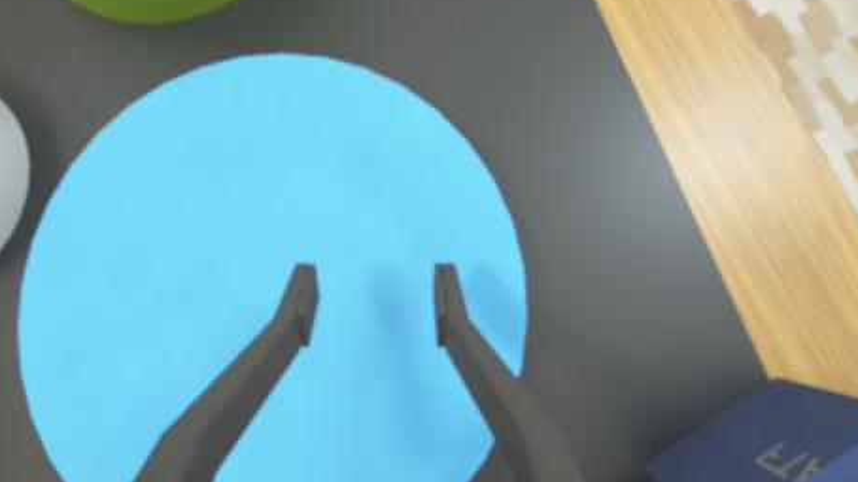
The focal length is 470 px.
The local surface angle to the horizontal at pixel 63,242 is 23 deg.
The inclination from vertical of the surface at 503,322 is 67 deg.
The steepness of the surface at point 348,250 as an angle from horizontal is 0 deg.
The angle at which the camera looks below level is 83 deg.
